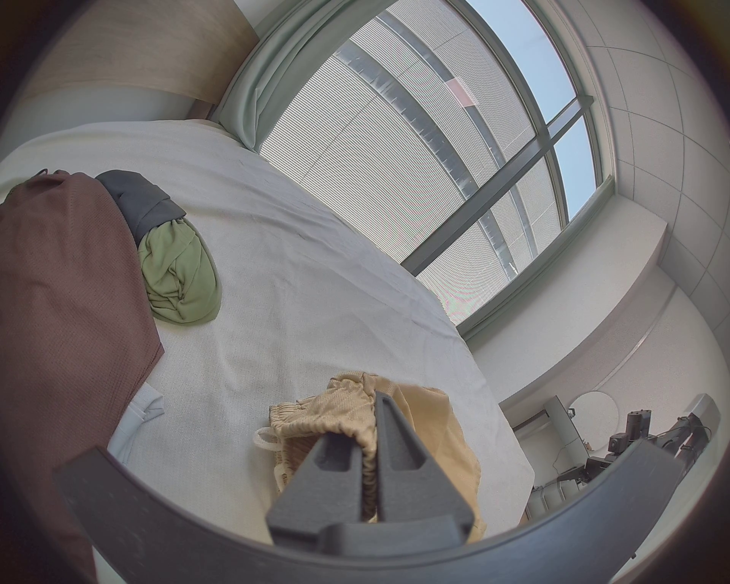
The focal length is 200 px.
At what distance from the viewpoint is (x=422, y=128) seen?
941mm

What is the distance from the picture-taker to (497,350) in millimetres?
1677

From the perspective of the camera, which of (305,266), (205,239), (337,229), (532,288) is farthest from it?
(532,288)

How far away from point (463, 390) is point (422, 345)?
0.776ft

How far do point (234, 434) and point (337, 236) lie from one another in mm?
722

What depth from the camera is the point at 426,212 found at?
1316 millimetres

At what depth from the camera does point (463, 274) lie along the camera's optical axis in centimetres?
158.9

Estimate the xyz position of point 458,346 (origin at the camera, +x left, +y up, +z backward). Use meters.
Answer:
(-0.526, -0.303, -1.018)

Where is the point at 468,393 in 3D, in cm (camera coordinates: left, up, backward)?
(-38.0, -37.1, -62.1)

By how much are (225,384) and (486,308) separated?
82.30 inches

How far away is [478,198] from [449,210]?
244mm

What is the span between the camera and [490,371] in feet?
5.399

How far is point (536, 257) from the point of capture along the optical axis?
1.586 m

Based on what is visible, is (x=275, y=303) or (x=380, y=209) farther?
(x=380, y=209)

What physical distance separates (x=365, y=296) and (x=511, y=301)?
6.144ft

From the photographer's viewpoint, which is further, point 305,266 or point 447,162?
point 447,162

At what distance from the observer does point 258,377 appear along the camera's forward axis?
0.197 metres

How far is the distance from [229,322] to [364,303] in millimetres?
354

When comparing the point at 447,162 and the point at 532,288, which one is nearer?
the point at 447,162

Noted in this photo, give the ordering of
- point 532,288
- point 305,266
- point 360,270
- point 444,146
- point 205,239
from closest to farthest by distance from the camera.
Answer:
point 205,239
point 305,266
point 360,270
point 444,146
point 532,288

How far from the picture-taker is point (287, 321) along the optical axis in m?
0.289

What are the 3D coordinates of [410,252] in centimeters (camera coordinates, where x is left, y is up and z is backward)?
(-36.4, 31.2, -150.7)

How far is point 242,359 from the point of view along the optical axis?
197 millimetres
